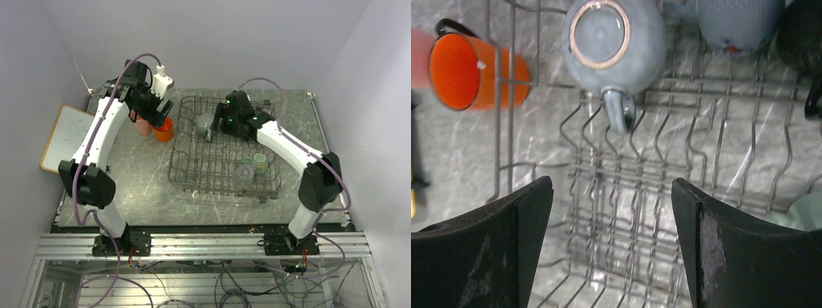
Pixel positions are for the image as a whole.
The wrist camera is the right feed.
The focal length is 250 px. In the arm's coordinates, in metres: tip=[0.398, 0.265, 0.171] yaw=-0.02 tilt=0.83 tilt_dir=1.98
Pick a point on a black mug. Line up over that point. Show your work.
Black mug: pixel (802, 32)
Spot straight below the gripper: (674, 149)
Offset right in the image ≈ 0.105 m
Offset up in the image ≈ 0.101 m
Image right, in the arm's axes = (cos(yaw), sin(yaw)) = (cos(-0.02), sin(-0.02)) = (1.000, -0.020)
Image up, in the arm's axes = (-sin(yaw), cos(yaw)) = (0.020, 1.000)
Move = offset right × image right + offset up × image up = 0.105 × (1.000, -0.020) + 0.101 × (0.020, 1.000) = (0.107, 0.099) m
Target = tip + move = (0.398, 0.265) + (0.107, 0.099) = (0.505, 0.364) m
Length of the move = √(0.107² + 0.099²) = 0.146 m
Lined up to begin with (within 0.02 m)? 0.146 ≥ 0.02, so no
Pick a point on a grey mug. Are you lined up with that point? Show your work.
Grey mug: pixel (613, 38)
Spot straight below the gripper: (674, 149)
Offset right in the image ≈ -0.030 m
Offset up in the image ≈ 0.098 m
Image right, in the arm's axes = (cos(yaw), sin(yaw)) = (cos(-0.02), sin(-0.02)) = (1.000, -0.020)
Image up, in the arm's axes = (-sin(yaw), cos(yaw)) = (0.020, 1.000)
Move = offset right × image right + offset up × image up = -0.030 × (1.000, -0.020) + 0.098 × (0.020, 1.000) = (-0.028, 0.099) m
Target = tip + move = (0.398, 0.265) + (-0.028, 0.099) = (0.370, 0.364) m
Length of the move = √((-0.028)² + 0.099²) = 0.103 m
Lined up (within 0.02 m)? 0.103 ≥ 0.02, so no
